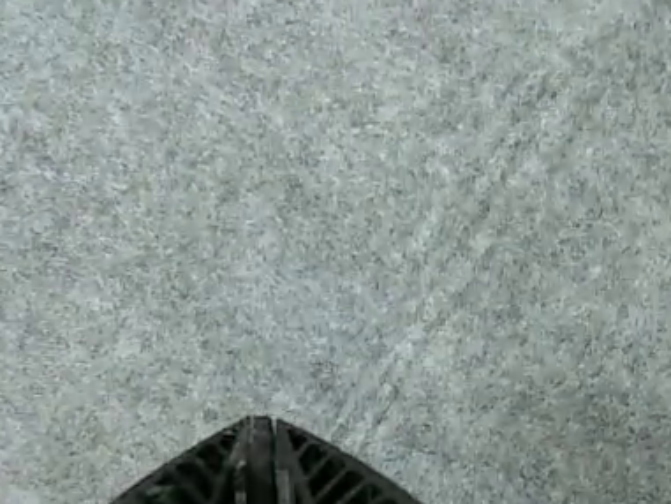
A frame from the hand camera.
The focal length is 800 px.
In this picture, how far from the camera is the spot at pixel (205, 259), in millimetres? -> 237
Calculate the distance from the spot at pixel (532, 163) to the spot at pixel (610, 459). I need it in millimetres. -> 87
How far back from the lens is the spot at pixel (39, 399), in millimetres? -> 234
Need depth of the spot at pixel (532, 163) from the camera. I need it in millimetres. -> 238
